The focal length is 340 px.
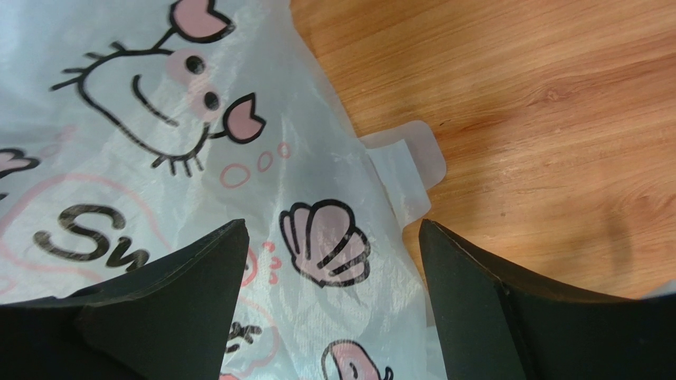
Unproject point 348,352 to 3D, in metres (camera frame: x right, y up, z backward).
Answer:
(0.009, -0.091, -0.189)

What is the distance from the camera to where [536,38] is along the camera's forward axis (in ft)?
0.393

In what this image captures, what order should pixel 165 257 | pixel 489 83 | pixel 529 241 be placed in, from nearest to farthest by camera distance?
pixel 165 257 < pixel 489 83 < pixel 529 241

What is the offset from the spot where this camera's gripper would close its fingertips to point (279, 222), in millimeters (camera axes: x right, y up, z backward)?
(-27, 0, -23)

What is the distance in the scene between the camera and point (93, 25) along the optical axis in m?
0.147

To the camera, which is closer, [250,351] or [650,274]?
[650,274]

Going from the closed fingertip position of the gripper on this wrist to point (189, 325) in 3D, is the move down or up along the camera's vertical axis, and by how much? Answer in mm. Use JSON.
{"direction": "down", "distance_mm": 19}

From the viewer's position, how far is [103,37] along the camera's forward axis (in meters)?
0.148

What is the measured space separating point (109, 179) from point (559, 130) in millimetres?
209

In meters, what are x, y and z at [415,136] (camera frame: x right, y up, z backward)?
(0.035, 0.022, -0.144)

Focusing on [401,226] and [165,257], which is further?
[401,226]

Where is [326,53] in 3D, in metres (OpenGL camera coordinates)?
(-0.003, 0.055, -0.139)

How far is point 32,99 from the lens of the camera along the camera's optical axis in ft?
0.526

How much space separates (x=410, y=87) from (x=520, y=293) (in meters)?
0.092

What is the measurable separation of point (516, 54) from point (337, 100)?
0.069 meters

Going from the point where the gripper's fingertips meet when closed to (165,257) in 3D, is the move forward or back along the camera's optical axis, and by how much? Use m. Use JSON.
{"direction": "back", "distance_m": 0.045}

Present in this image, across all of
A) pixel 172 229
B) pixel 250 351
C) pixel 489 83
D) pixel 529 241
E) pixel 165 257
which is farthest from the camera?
pixel 250 351

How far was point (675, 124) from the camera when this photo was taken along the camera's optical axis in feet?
0.395

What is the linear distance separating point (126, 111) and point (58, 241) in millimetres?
92

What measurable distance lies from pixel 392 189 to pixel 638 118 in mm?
94

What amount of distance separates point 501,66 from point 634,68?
4.3cm

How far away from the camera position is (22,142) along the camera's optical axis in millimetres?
168

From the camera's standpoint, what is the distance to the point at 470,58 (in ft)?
0.417

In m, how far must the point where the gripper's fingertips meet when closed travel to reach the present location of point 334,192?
0.019

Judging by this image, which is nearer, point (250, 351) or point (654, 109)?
point (654, 109)

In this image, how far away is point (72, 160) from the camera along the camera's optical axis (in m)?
0.172

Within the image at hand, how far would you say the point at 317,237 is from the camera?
0.170 m
